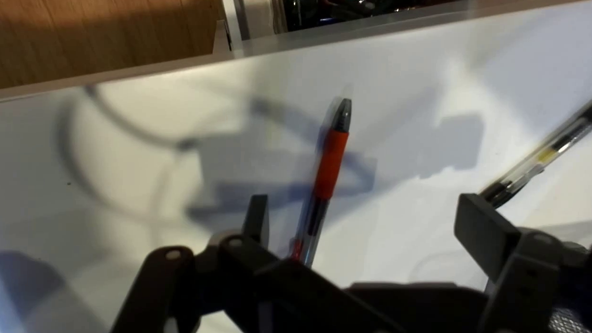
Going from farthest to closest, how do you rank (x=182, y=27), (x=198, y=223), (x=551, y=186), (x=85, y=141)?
(x=182, y=27) → (x=551, y=186) → (x=198, y=223) → (x=85, y=141)

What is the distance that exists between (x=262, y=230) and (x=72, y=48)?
88.1cm

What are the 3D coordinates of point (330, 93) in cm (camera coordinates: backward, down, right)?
(-17.6, -3.7, 1.7)

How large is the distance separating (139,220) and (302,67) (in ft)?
0.386

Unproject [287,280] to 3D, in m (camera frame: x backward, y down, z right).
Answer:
(-0.089, 0.029, -0.002)

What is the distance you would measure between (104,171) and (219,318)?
12.0cm

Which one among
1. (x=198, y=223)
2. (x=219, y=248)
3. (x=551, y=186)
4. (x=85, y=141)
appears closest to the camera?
(x=219, y=248)

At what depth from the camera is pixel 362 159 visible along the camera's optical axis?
0.639 ft

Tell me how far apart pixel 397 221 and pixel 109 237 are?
0.167 metres

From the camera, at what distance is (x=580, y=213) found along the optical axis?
0.244 metres

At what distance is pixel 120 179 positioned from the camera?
6.88 inches

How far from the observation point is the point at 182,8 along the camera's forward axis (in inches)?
31.54

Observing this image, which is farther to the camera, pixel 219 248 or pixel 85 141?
pixel 85 141

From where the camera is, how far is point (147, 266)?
0.103 metres

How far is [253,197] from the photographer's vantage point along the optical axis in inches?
5.90

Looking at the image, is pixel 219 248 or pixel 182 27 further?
pixel 182 27

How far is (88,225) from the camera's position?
18.2 cm

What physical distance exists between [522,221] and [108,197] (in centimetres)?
25.8

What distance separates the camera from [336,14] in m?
0.482

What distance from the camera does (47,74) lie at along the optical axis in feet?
2.658

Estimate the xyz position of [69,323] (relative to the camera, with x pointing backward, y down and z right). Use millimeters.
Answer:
(-207, 93, -135)

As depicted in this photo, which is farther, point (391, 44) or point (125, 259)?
point (125, 259)

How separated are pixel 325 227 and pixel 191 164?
0.087m
